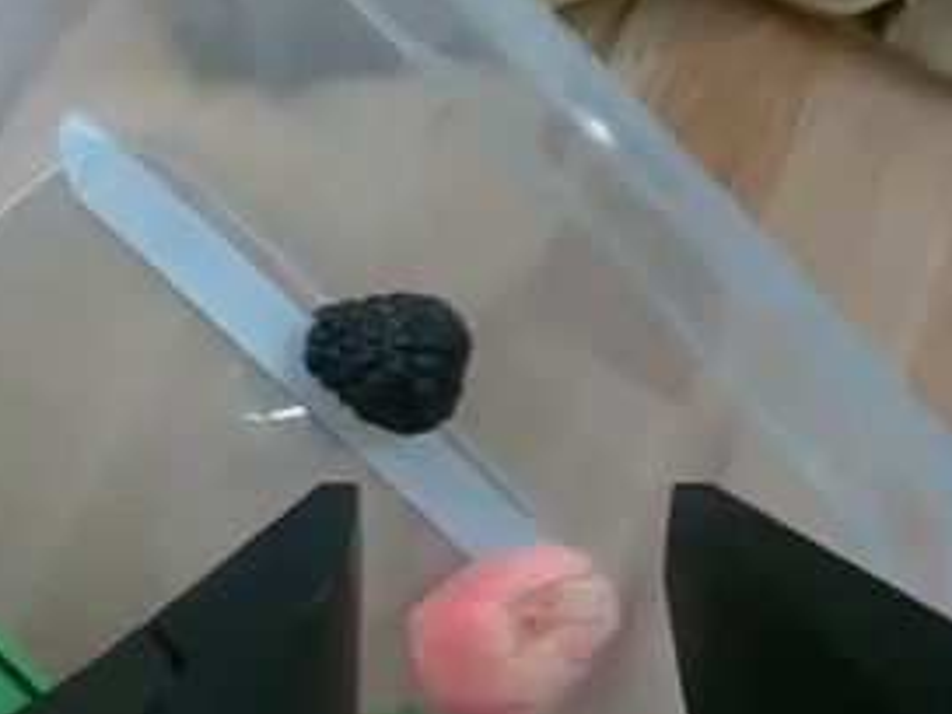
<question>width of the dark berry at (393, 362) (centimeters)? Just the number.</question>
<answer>2.7</answer>
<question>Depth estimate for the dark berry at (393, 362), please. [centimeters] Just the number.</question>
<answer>18.5</answer>
